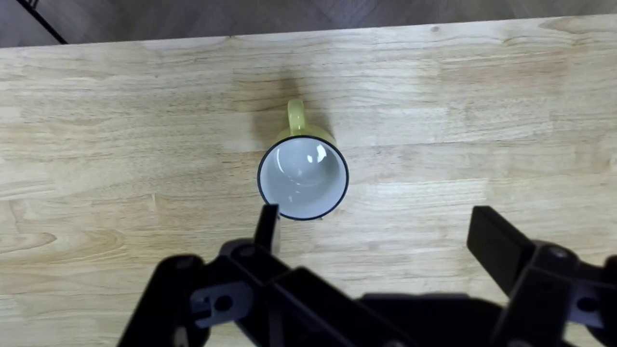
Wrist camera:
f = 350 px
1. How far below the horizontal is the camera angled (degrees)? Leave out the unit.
70
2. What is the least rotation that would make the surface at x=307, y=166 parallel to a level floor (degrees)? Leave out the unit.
12
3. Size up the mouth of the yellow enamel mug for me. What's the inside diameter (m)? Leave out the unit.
0.088
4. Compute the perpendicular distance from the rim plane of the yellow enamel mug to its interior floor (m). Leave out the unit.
0.082
